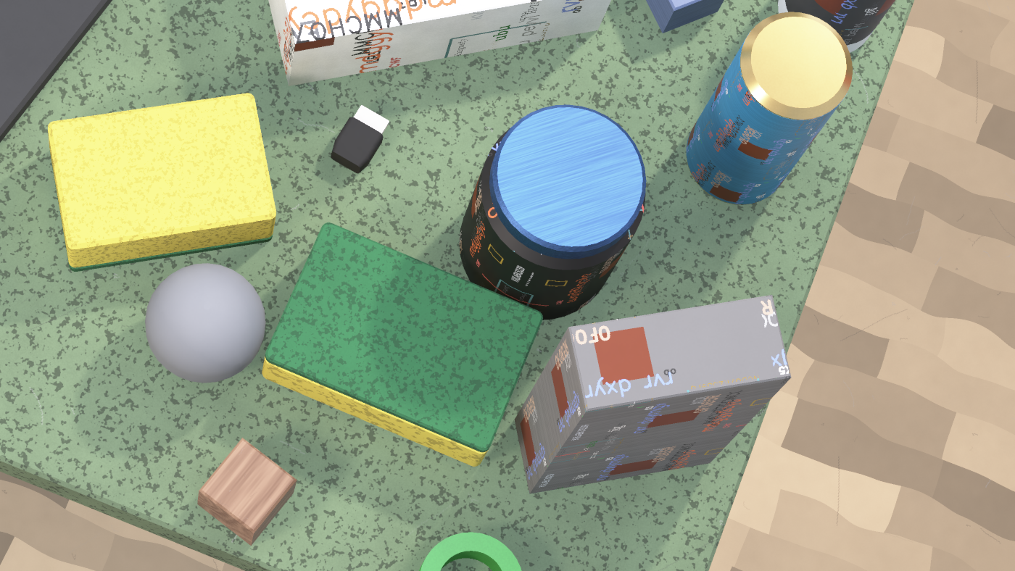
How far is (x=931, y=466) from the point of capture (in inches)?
82.43

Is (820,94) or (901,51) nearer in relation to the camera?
(820,94)

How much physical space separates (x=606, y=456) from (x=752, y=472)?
872 mm

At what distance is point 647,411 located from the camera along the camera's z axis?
1.135 meters

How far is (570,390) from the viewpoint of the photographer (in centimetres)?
113.5

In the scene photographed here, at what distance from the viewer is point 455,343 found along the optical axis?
1246 millimetres

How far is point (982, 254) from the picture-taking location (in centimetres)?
215.1

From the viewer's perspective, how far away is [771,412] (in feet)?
6.852

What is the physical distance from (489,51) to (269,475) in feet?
0.840

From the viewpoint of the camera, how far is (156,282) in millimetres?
1274

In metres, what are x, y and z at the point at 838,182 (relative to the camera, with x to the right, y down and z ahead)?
(0.169, -0.053, 1.337)

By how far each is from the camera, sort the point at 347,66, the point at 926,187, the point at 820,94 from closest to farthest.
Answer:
the point at 820,94 → the point at 347,66 → the point at 926,187

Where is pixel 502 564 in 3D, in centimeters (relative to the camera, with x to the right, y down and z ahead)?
(-0.3, 13.2, 123.8)

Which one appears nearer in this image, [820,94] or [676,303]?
[820,94]

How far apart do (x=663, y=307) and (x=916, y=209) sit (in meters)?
0.891

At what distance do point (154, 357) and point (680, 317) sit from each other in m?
0.281

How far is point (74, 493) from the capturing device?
124.9 cm
